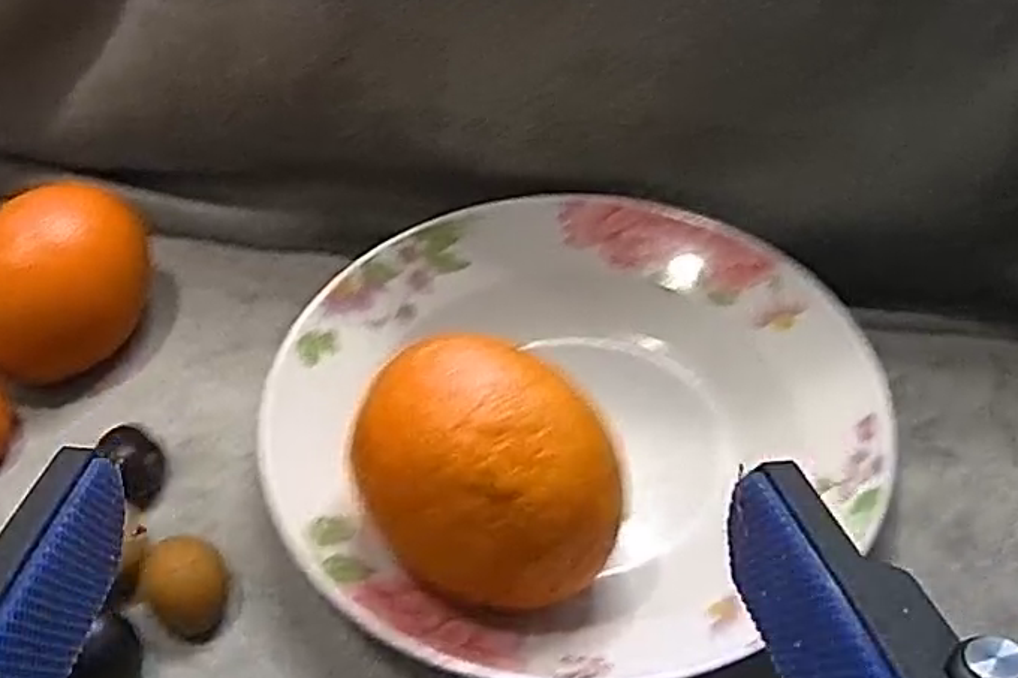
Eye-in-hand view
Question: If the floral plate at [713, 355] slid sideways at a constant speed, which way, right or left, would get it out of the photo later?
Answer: left

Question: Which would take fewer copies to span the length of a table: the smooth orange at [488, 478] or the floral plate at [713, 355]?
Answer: the floral plate

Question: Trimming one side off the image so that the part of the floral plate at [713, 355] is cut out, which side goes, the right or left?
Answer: right

